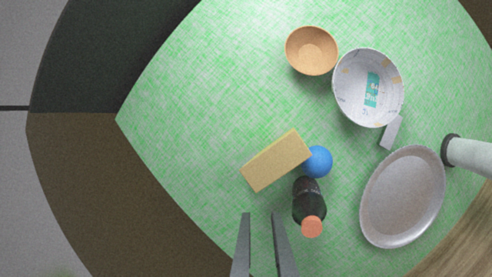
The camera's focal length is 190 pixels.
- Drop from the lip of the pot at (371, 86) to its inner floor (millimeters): 61 mm
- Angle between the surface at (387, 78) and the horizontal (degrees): 69°
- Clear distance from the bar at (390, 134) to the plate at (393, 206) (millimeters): 6 mm
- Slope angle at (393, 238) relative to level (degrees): 22°
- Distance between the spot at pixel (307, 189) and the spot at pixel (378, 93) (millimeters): 265 mm
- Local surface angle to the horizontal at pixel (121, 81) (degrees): 90°
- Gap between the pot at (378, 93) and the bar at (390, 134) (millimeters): 17 mm
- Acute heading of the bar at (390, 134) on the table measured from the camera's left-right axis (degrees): 66°
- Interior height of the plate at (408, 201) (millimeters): 22 mm
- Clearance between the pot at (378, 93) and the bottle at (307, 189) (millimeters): 141 mm
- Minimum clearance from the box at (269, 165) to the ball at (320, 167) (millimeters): 9 mm
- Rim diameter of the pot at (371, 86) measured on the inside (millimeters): 153 mm
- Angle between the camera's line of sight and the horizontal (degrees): 76°
